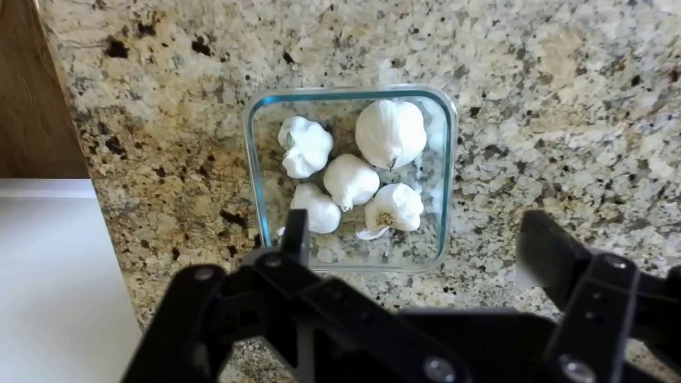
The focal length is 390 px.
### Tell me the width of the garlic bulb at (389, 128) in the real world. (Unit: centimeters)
6.0cm

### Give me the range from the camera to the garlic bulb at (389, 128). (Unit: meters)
0.312m

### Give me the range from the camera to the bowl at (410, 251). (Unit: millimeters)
412mm

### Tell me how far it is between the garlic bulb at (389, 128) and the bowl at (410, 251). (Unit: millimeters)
155mm

